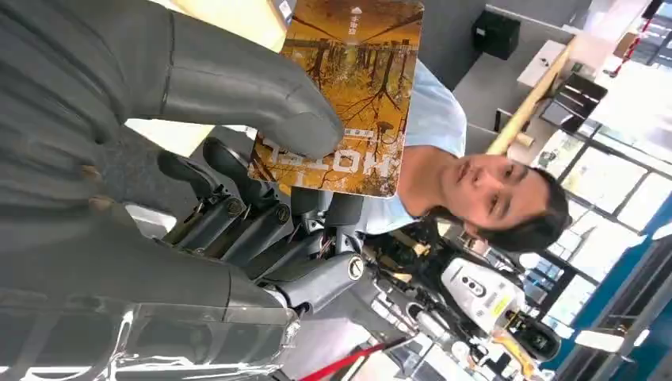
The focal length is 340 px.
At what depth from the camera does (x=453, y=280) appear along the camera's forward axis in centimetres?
167.4

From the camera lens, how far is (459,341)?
163.0 cm

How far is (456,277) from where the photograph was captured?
5.497 ft

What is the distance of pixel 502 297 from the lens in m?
1.581

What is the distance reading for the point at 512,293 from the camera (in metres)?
1.587

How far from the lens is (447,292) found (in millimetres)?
1688

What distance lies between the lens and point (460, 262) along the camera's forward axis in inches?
66.73
